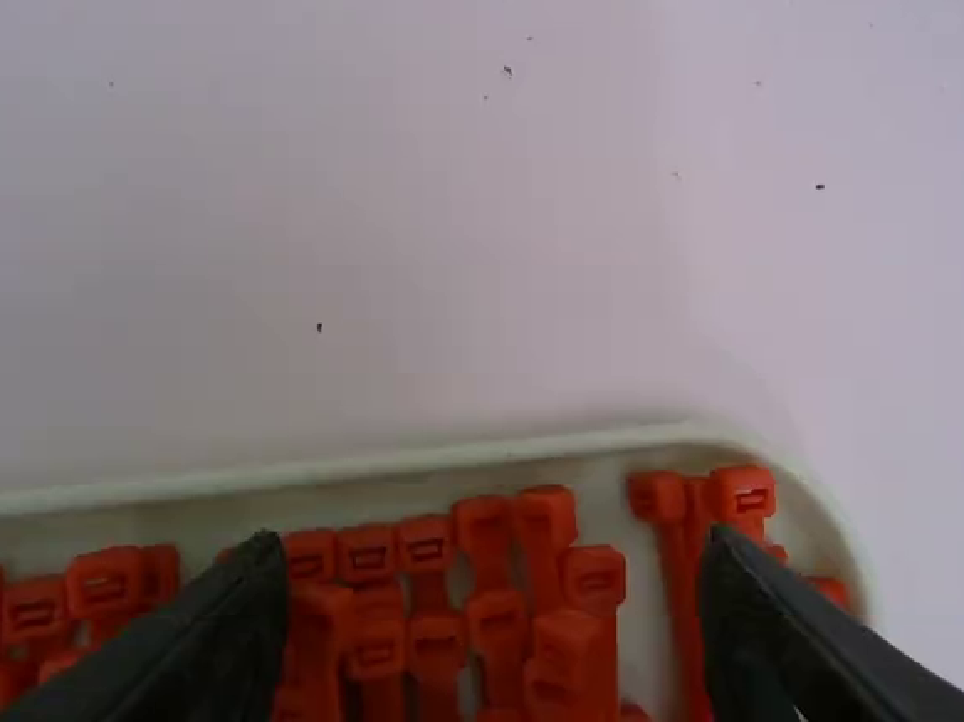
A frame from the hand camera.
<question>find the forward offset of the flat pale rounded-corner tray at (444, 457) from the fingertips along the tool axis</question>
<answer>0.016 m</answer>
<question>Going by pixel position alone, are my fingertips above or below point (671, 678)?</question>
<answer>above</answer>
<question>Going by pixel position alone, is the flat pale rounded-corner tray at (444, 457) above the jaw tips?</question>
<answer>yes</answer>
